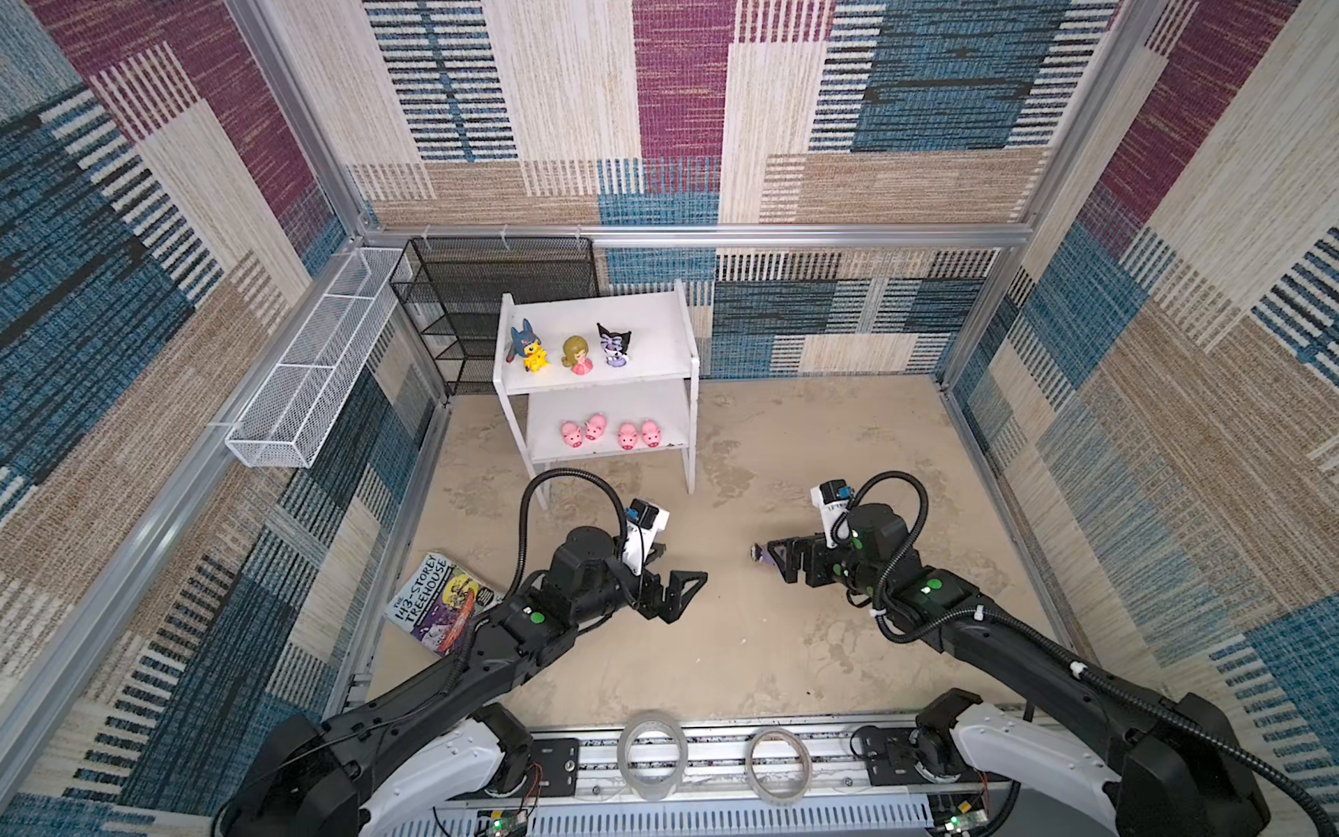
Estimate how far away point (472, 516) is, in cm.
101.7
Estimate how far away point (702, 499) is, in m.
1.03
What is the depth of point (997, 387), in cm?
109.5
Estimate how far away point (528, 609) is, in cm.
60.1
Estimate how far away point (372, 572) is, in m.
0.98
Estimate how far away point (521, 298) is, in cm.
89.0
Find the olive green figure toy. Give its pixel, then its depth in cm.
(575, 347), 75.2 cm
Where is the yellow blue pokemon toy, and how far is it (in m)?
(526, 345), 0.750 m
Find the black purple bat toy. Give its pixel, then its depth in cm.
(614, 344), 74.6 cm
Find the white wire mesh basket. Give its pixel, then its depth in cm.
(286, 421), 71.7 cm
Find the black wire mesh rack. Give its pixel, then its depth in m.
(455, 289), 1.064 m
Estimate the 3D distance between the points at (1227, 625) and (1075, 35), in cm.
81.3
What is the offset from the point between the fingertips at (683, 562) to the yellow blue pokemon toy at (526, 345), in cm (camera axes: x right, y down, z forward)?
-22.4, -31.5, -2.9
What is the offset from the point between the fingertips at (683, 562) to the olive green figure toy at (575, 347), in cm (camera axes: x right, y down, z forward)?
-15.5, -31.2, -2.7
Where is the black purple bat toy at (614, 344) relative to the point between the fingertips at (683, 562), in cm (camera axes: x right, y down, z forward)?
-9.8, -31.5, -3.3
